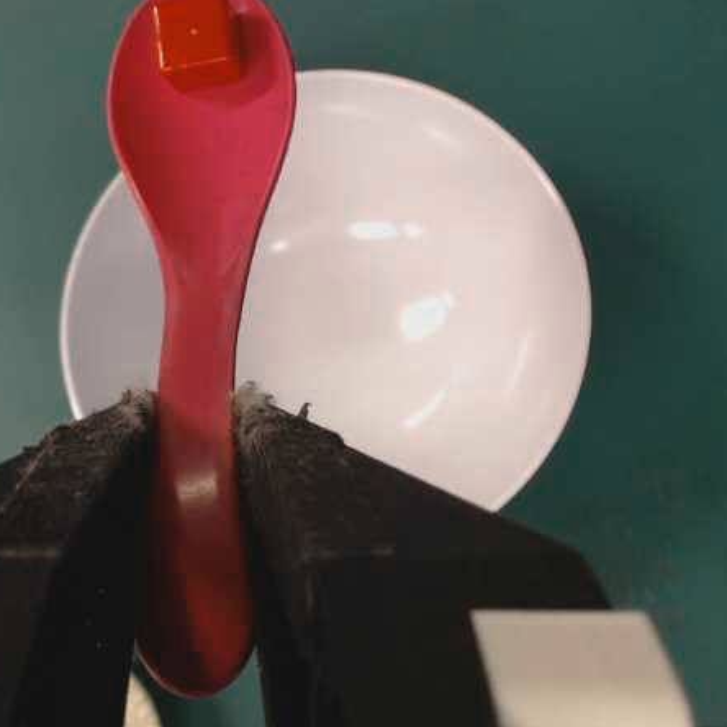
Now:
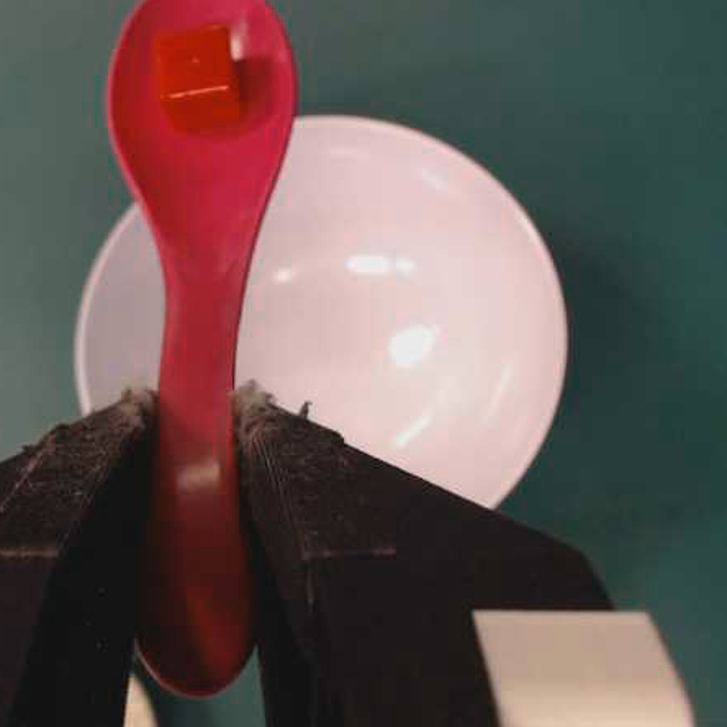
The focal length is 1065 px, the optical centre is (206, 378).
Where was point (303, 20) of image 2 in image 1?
out of view
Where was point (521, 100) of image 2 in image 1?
[534, 47]
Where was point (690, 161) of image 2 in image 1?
[719, 106]
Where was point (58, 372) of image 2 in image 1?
[49, 357]
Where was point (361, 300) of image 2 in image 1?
[367, 269]
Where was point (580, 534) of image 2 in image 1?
[610, 514]
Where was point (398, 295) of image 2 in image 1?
[407, 263]
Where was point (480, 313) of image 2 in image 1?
[496, 280]
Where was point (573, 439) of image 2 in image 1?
[600, 412]
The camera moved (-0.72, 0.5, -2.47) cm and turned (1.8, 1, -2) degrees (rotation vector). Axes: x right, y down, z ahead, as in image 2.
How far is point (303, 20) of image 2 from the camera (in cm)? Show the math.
Same point in image 1: out of view, so can't triangulate
Estimated depth ≈ 46.5 cm
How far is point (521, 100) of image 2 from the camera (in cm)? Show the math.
Same point in image 1: (534, 47)
Lens distortion: small
Without the rotation = (534, 47) rotated by (-1.8, -1, 2) degrees = (521, 96)
Disparity in y = 96 - 100 = -4 px, too small to triangulate
Estimated depth ≈ 43.1 cm
